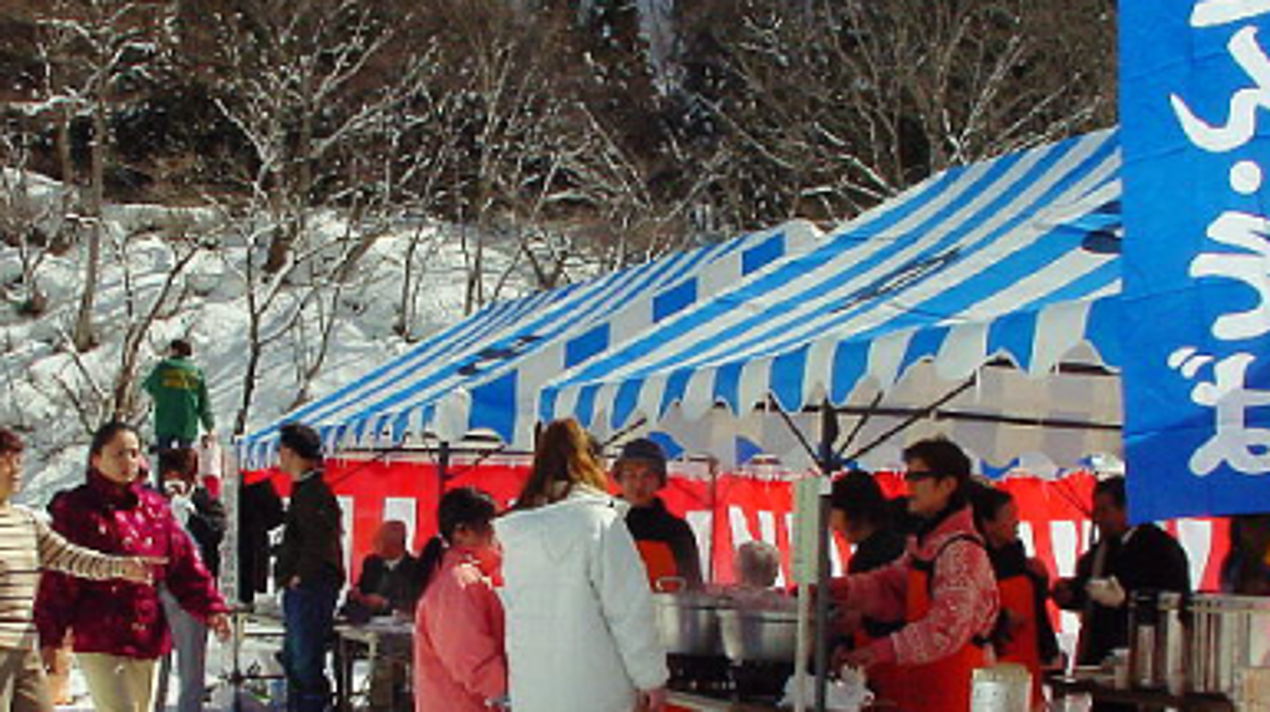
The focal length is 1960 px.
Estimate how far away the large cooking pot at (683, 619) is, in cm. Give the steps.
Endpoints: (655, 623), (720, 623)
True span ≈ 24.4 cm
Span in pixels = 720 - 655 = 65 px
Depth = focal length · true span / span in pixels = 1960 · 24.4 / 65 = 735.8 cm
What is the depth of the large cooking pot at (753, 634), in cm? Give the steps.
Endpoints: (719, 627), (798, 627)
True span ≈ 28.6 cm
Span in pixels = 798 - 719 = 79 px
Depth = focal length · true span / span in pixels = 1960 · 28.6 / 79 = 709.6 cm
